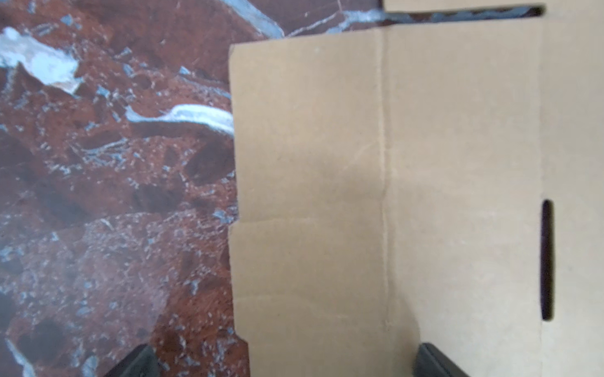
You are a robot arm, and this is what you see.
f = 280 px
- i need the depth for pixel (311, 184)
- Approx. 95 millimeters
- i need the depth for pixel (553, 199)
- Approx. 101 millimeters
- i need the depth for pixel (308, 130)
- Approx. 95 millimeters
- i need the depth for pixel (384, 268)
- Approx. 96 millimeters
